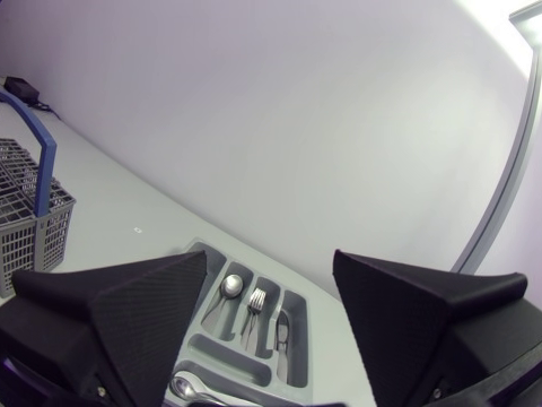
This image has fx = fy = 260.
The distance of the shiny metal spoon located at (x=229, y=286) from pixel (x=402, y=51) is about 33.3 inches.
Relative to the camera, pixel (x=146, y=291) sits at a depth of 2.4 inches.
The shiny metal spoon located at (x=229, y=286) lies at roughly 19.7 inches from the camera.
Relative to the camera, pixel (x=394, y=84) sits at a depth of 26.6 inches.
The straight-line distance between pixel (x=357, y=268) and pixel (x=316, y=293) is 27.1 inches.
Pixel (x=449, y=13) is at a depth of 22.9 inches.
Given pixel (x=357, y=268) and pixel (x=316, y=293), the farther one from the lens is pixel (x=316, y=293).
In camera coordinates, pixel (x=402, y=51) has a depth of 25.5 inches.
